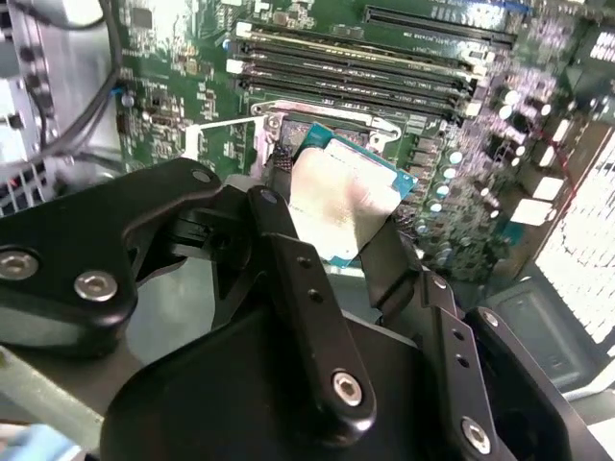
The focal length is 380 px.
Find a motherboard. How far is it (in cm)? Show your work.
Location: (468, 93)
Endpoints: (121, 140), (578, 140)
Span in the image = 578 - 121 = 457 px
Physical span ≈ 31.0 cm
Depth = focal length × physical span / span in the image = 380 × 31.0 / 457 = 25.8 cm
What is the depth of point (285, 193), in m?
0.12
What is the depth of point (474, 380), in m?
0.08
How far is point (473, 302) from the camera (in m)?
0.31
